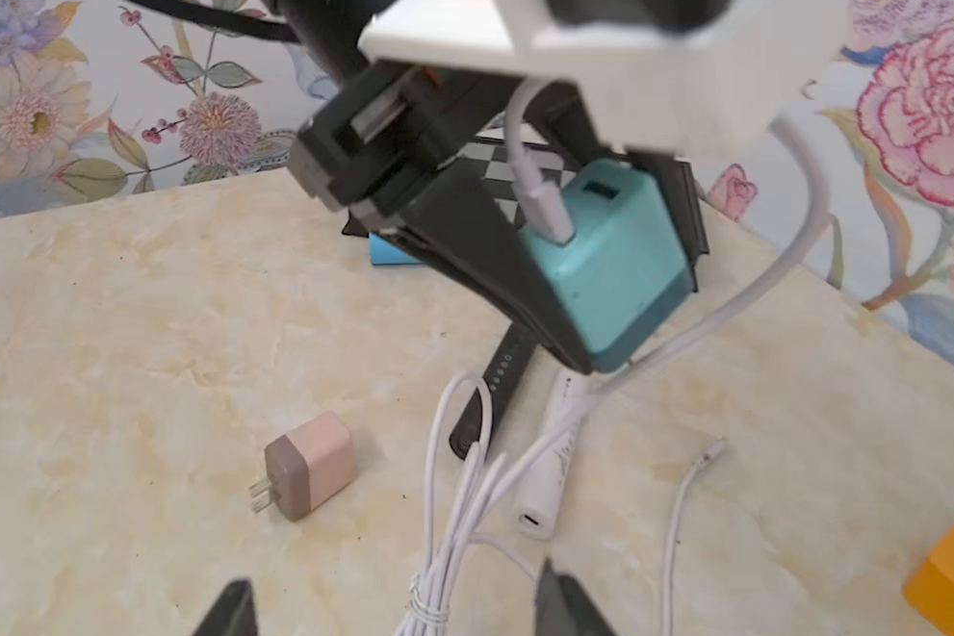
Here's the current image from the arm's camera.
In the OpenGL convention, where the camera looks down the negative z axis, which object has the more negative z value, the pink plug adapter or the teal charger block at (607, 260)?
the pink plug adapter
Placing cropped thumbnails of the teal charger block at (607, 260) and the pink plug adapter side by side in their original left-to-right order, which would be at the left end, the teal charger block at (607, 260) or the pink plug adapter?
the pink plug adapter
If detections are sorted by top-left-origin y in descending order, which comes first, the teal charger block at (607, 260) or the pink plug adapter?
the pink plug adapter
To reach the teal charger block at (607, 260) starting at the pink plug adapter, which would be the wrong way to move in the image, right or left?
left
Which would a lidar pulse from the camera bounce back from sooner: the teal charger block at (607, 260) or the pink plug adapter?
the teal charger block
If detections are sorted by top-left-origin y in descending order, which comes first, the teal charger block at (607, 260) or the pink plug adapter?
the pink plug adapter
